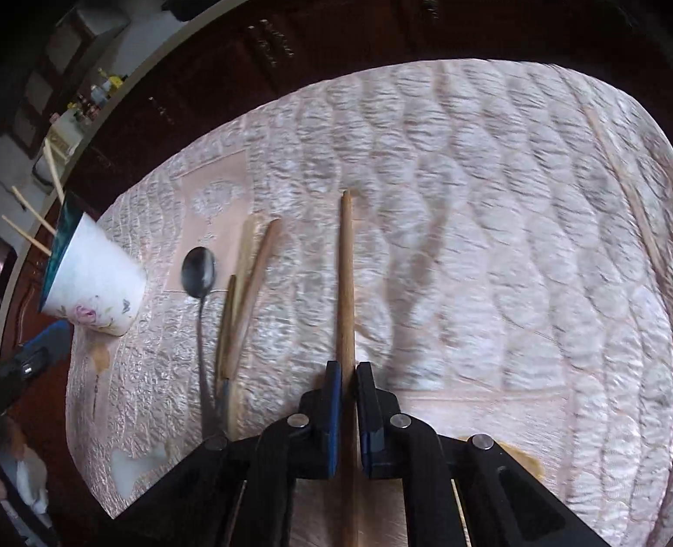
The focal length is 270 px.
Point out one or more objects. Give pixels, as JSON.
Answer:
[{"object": "holder cup", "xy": [95, 292]}]

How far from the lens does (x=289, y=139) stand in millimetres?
196

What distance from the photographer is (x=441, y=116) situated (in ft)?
0.501

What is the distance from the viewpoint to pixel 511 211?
129mm

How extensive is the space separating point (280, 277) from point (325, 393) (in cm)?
9.3

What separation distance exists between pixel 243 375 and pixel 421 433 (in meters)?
0.112

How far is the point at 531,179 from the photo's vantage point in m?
0.127

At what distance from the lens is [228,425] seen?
0.129 metres

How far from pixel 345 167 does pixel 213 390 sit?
0.582ft

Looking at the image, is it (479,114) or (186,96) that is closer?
(479,114)

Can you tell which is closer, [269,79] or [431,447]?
[431,447]

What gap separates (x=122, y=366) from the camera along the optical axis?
19.9 centimetres

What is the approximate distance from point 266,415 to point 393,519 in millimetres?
85

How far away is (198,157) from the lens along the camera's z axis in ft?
0.762

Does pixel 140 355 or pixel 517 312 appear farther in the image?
pixel 140 355

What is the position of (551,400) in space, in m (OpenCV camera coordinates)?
(0.095, 0.053, 0.078)

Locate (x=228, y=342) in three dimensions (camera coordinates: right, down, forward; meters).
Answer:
(-0.070, 0.043, 0.156)

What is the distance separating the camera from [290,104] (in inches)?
7.63
